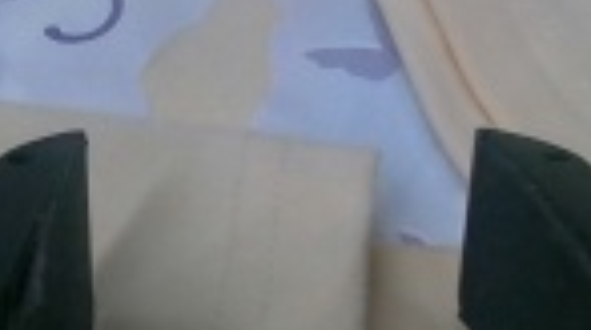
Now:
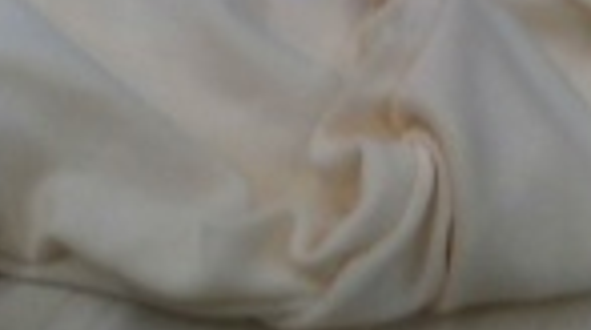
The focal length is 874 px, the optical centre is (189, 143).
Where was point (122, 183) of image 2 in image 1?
out of view
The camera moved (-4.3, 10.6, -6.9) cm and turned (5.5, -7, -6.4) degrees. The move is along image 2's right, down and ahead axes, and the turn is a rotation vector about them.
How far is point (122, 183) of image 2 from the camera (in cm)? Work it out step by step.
Match in image 1: out of view, so can't triangulate
Depth ~ 13.1 cm
